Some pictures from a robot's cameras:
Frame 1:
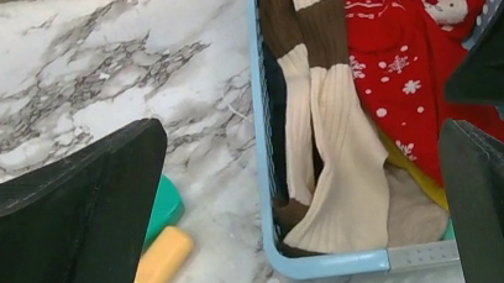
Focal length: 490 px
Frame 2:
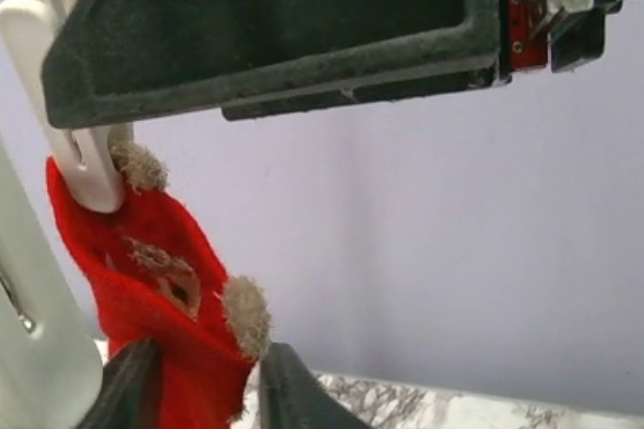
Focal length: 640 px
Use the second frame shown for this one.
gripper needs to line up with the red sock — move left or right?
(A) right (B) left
B
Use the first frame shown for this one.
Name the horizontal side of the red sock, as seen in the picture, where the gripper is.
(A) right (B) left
B
